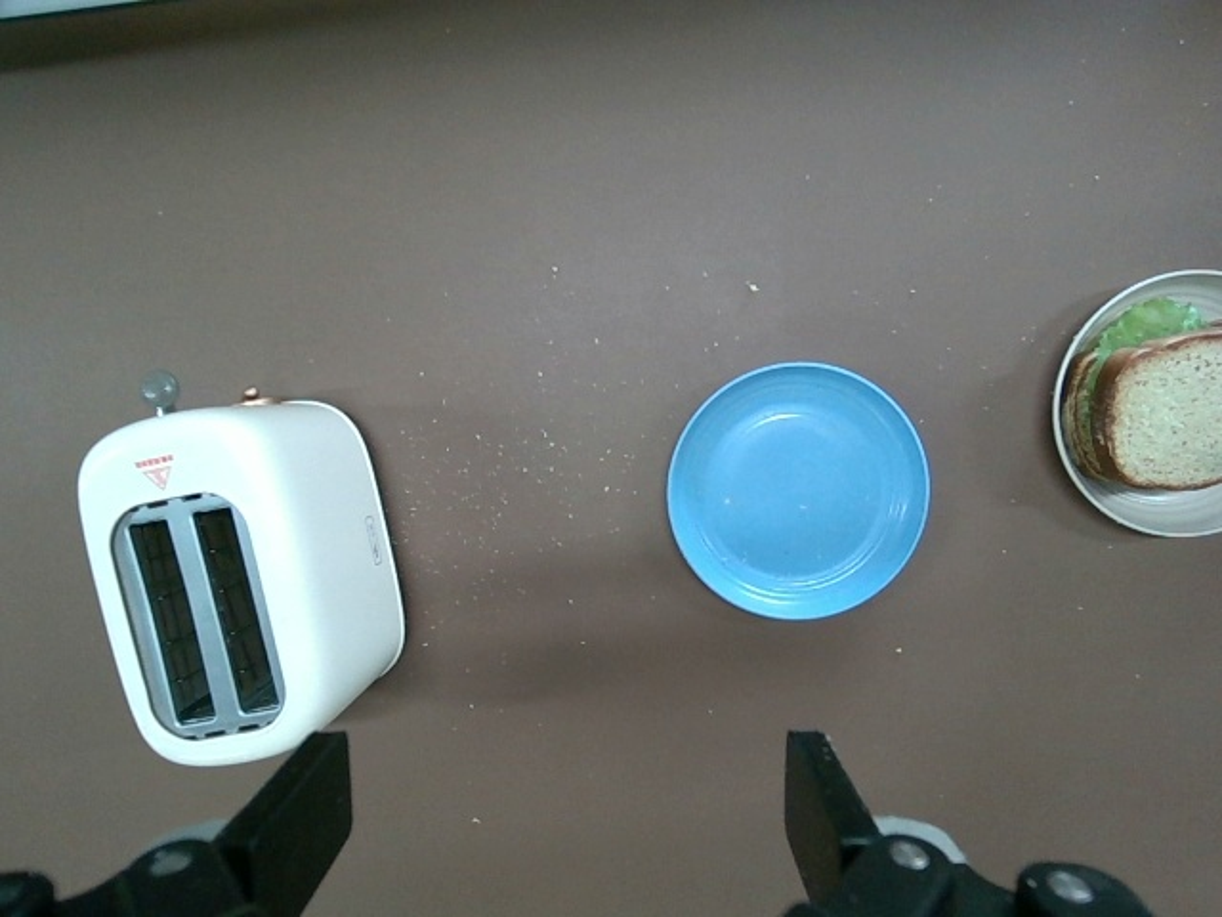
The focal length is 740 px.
- Would a person facing the camera see the toaster to the left of the sandwich?
- No.
- After the wrist spins the camera half a turn around its viewing axis, where would the sandwich be relative to the toaster: right or left?
- Left.
